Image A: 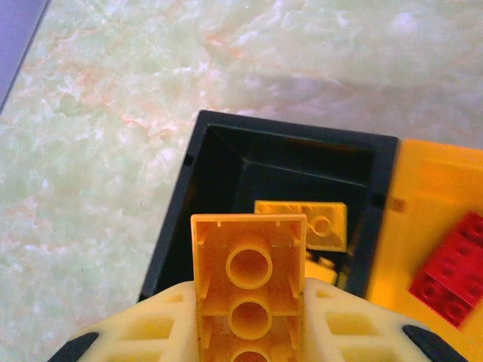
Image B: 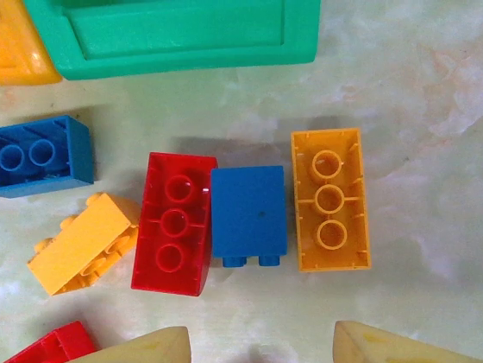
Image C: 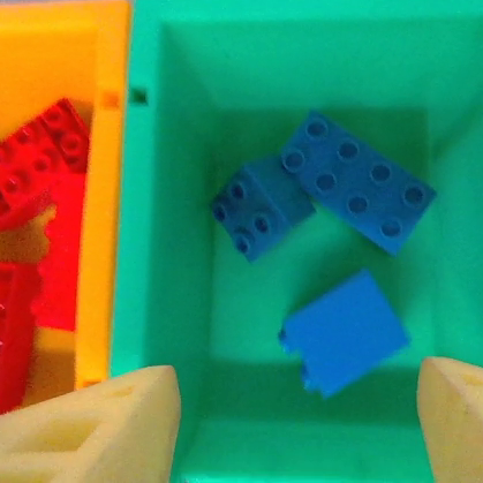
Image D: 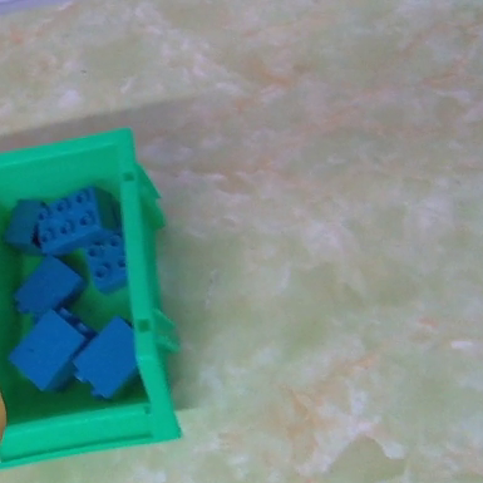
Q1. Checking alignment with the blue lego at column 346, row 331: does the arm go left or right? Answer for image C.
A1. right

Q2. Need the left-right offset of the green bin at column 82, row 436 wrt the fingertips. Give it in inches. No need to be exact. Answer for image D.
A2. left: 3

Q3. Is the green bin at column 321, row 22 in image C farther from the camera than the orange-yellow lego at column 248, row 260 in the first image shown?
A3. yes

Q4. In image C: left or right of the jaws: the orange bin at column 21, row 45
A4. left

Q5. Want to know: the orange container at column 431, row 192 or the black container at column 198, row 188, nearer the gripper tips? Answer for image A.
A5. black container

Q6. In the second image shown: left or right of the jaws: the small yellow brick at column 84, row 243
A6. left

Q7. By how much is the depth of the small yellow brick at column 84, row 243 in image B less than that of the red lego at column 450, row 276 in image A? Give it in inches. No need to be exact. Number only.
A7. 1

